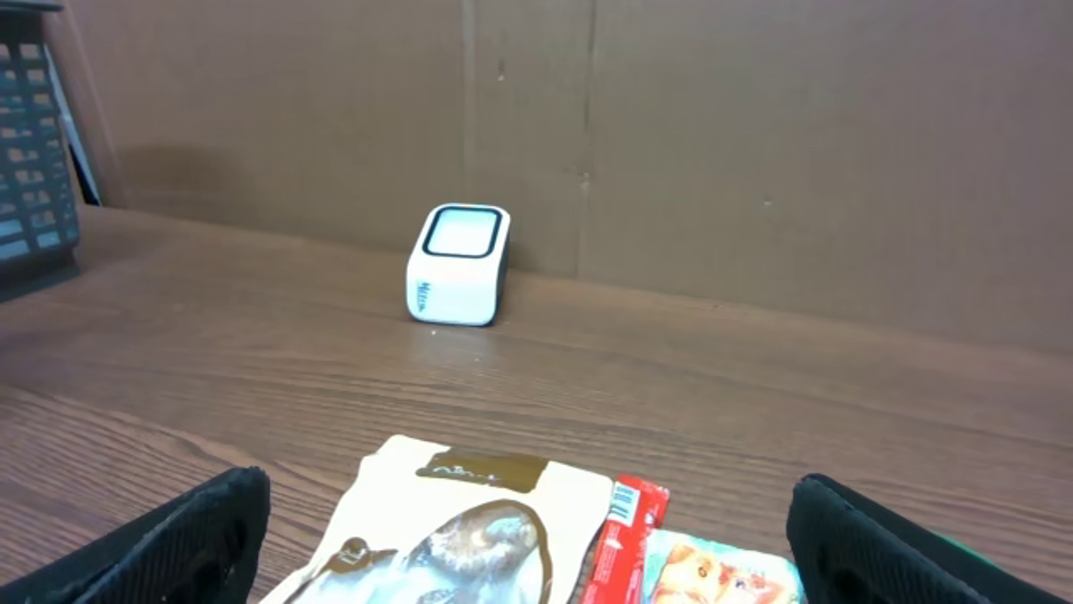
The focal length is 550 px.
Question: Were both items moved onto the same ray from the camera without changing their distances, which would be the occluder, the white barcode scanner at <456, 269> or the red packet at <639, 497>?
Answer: the red packet

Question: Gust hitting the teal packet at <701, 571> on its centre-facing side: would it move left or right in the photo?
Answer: right

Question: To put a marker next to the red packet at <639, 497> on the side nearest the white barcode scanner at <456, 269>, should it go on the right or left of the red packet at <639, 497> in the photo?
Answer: left

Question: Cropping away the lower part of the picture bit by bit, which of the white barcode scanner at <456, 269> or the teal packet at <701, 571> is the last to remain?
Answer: the white barcode scanner

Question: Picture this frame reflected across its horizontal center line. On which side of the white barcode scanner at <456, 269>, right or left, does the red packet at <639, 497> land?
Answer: right

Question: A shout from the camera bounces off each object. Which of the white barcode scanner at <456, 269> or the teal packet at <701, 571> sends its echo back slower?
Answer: the white barcode scanner

